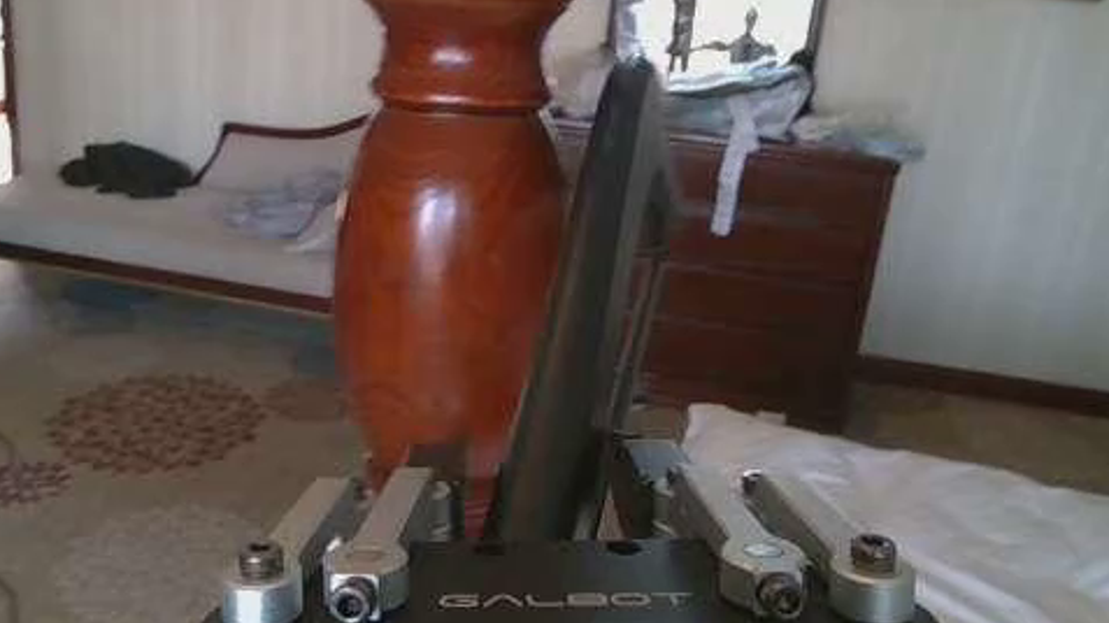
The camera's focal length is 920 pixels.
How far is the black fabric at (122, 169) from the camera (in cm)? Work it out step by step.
Real size ≈ 44.0 cm
Edges: (74, 160), (191, 182)
Size in the image = √((191 - 74)² + (182 - 160)²) = 119 px
Distance = focal length · real size / size in the image = 920 · 44.0 / 119 = 340.2 cm
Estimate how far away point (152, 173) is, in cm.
345.5
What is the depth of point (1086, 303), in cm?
312.9
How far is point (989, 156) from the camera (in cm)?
307.9
